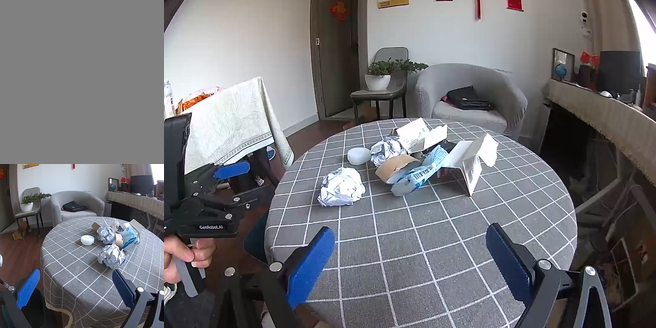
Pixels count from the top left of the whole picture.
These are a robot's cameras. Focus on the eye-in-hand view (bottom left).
which farther the grey armchair at [77, 205] or the white round lid at [87, 239] ... The grey armchair.
shallower of the potted plant at [27, 205] and the grey checked cloth at [76, 264] ... The grey checked cloth.
camera depth of the blue tissue pack at [130, 237] ... 22 centimetres.
